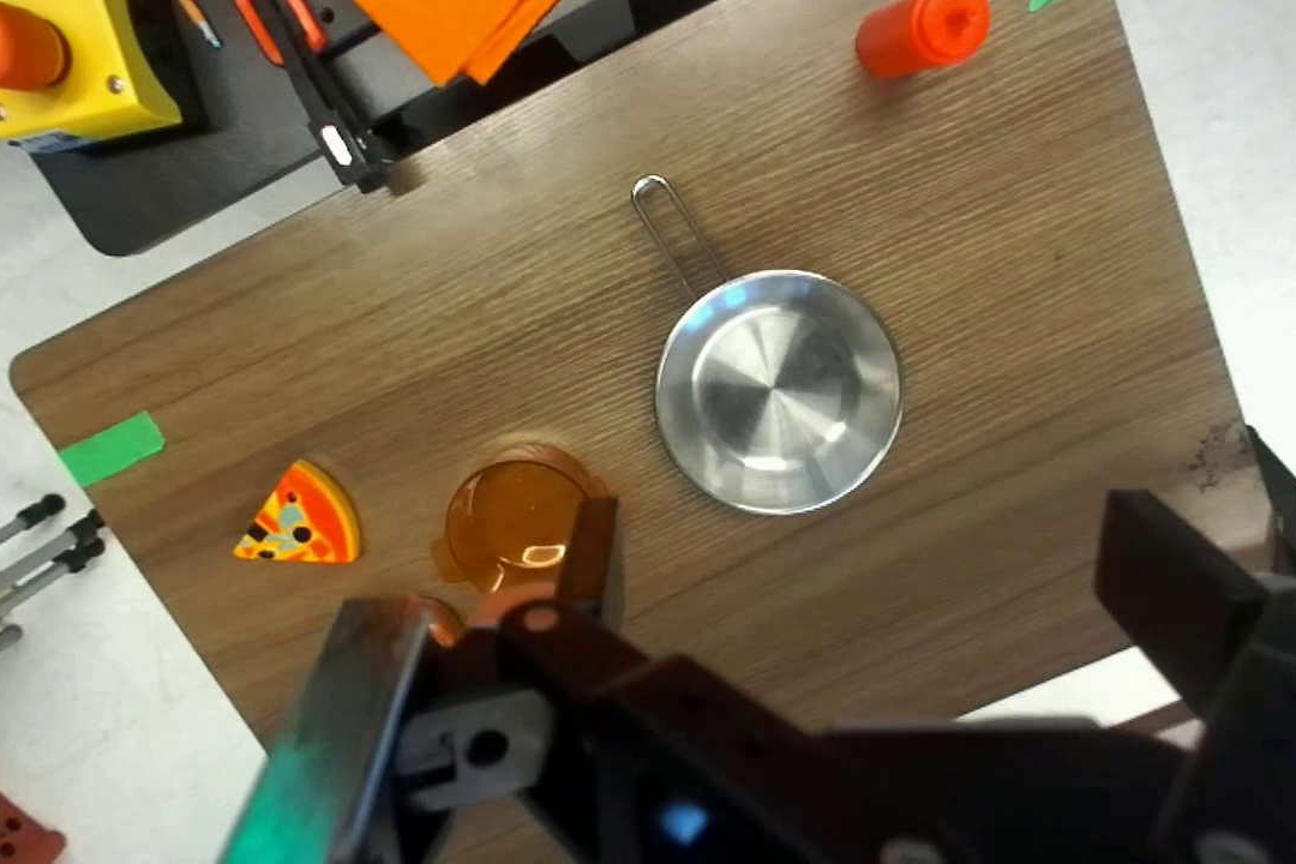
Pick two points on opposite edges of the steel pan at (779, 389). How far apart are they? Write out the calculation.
True span ~ 12.1 cm
Opposite edges: (663, 351), (883, 326)
Span in the image = sqrt((883 - 663)**2 + (351 - 326)**2) = 221 px
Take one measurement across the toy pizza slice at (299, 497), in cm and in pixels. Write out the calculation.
True span ~ 5.9 cm
Opposite edges: (296, 561), (301, 461)
Span in the image = sqrt((301 - 296)**2 + (561 - 461)**2) = 100 px
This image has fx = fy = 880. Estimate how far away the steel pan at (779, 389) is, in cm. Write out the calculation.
Depth = focal length * true span / span in the image = 880 * 12.1 / 221 = 48.2 cm
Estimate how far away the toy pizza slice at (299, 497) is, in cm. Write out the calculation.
Depth = focal length * true span / span in the image = 880 * 5.9 / 100 = 51.9 cm
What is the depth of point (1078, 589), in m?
0.545
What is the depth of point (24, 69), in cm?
36.5
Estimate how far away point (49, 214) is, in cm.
112.7
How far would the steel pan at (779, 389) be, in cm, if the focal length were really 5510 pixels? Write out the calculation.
Depth = focal length * true span / span in the image = 5510 * 12.1 / 221 = 301.7 cm
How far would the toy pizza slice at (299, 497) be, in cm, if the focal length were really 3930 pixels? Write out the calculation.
Depth = focal length * true span / span in the image = 3930 * 5.9 / 100 = 231.9 cm
